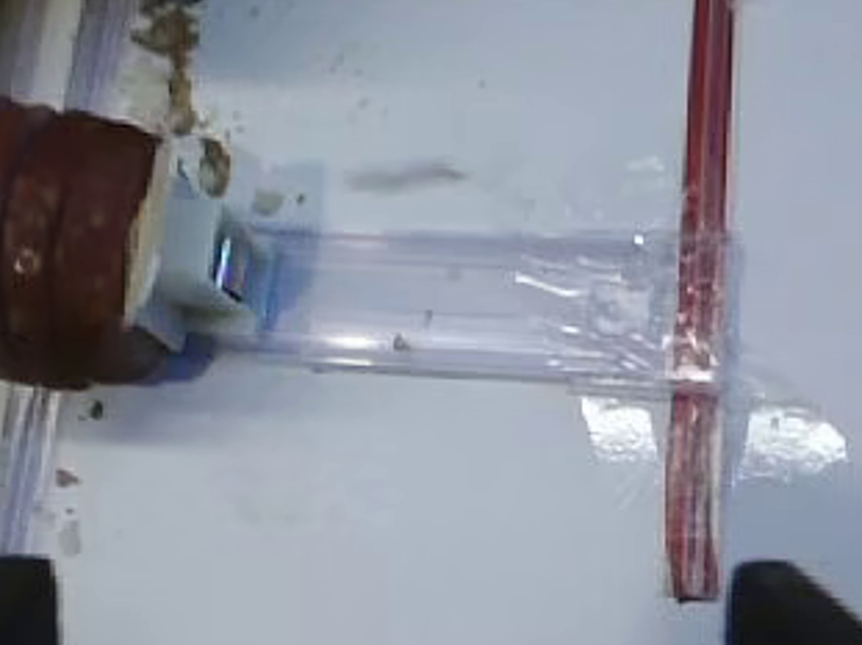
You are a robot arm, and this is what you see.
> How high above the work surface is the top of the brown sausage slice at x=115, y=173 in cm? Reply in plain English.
The top of the brown sausage slice at x=115, y=173 is 5.7 cm above the work surface.
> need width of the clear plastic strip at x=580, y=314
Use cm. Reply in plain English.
Edge to edge, the clear plastic strip at x=580, y=314 spans 3.6 cm.
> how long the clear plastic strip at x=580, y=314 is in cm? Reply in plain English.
The longest measurement of the clear plastic strip at x=580, y=314 is around 10.3 cm.
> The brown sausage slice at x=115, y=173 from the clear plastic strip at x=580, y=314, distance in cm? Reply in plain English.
The vector from the brown sausage slice at x=115, y=173 to the clear plastic strip at x=580, y=314 has a length of 11.5 cm.
